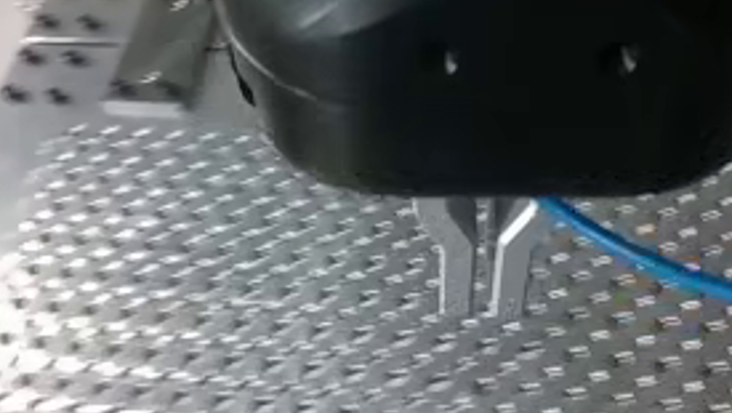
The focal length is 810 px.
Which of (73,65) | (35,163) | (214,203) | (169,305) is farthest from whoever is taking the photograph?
(73,65)

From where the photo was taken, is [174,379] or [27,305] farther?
[27,305]

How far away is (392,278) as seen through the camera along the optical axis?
0.40 metres

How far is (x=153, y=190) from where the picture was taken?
455 mm

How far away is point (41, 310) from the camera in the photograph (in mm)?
424

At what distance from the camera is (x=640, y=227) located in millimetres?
389

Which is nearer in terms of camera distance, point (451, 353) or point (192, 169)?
point (451, 353)

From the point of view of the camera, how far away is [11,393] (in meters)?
0.40

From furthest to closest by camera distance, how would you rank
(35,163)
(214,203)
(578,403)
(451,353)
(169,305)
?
(35,163) → (214,203) → (169,305) → (451,353) → (578,403)

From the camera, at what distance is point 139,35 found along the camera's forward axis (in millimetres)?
516

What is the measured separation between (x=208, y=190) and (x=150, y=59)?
4.16 inches

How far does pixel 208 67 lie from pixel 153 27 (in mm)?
50

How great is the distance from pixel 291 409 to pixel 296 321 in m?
0.04

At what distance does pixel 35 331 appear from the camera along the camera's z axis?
41.7cm

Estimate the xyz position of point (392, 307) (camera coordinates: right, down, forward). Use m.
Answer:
(0.013, 0.049, 0.389)

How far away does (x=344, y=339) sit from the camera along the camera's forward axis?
15.11 inches

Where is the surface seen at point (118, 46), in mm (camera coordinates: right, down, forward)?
(-152, -98, 521)

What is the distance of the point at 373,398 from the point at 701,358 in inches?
5.83

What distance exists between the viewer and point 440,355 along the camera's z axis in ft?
1.22

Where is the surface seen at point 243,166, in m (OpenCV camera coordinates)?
(-0.067, -0.022, 0.453)

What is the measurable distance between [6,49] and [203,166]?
0.20 m

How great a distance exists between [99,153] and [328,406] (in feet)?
0.69

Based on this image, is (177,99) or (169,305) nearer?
(169,305)
